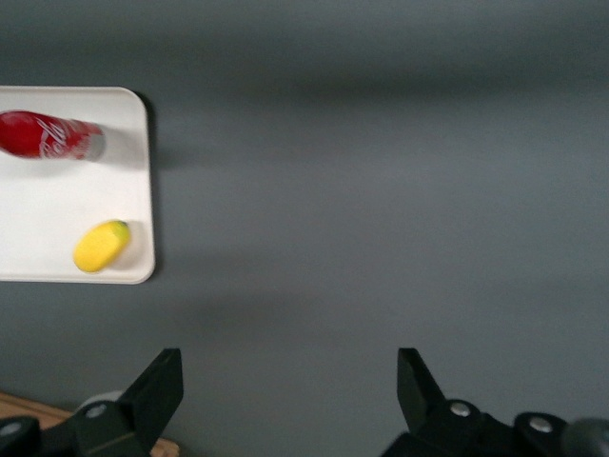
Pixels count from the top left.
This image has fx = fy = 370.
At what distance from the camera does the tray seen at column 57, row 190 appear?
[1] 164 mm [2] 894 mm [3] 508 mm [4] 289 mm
3
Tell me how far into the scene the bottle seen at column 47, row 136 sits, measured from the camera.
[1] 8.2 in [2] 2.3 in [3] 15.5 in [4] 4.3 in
3
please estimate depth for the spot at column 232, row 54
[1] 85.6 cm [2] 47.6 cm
2
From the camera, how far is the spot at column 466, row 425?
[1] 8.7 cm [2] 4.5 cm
1
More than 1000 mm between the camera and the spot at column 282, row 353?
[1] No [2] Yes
1
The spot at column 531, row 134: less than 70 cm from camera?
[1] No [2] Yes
2
